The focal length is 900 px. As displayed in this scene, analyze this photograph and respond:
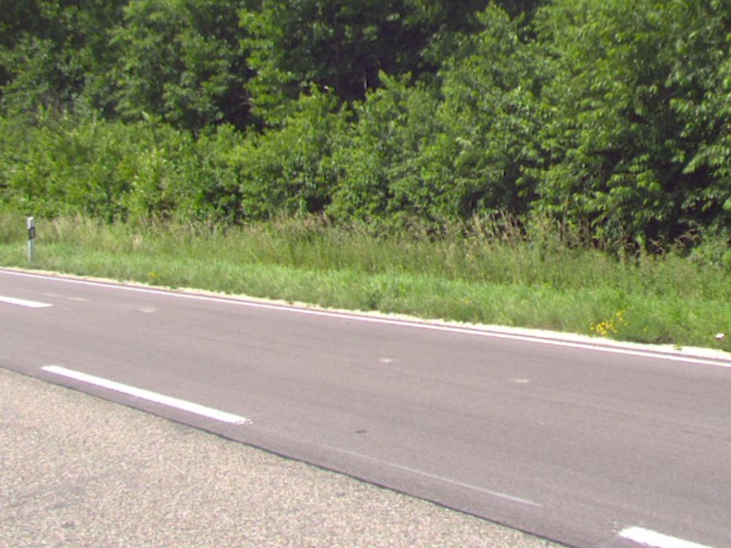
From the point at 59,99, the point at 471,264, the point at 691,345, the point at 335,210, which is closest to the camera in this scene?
the point at 691,345

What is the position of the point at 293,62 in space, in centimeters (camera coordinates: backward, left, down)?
(-4371, 347, -999)

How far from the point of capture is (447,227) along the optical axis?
1438 cm

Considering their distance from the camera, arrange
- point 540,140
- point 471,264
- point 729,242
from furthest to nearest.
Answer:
point 540,140 → point 471,264 → point 729,242

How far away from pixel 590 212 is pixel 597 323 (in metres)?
4.45

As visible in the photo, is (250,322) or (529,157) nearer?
(250,322)

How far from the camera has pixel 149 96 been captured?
136ft

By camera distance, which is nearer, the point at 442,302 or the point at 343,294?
the point at 442,302

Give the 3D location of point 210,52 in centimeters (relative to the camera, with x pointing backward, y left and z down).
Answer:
(-3956, 673, -944)

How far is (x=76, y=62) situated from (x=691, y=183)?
4114 cm

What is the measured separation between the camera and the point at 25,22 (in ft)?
173

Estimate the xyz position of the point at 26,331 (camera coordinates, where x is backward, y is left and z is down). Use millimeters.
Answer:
(-11078, 3963, 633)

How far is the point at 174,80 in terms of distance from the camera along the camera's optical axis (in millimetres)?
42364

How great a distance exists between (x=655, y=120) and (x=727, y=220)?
1772mm

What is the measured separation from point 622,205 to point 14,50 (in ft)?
150

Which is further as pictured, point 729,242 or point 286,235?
point 286,235

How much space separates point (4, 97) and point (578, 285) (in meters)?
52.6

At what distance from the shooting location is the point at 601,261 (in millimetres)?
13010

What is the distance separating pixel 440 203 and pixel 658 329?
26.7ft

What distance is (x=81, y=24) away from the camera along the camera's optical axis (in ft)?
154

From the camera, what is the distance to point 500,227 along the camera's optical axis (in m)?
13.7

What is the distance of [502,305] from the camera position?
1144cm

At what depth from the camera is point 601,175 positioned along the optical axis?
14.1 metres
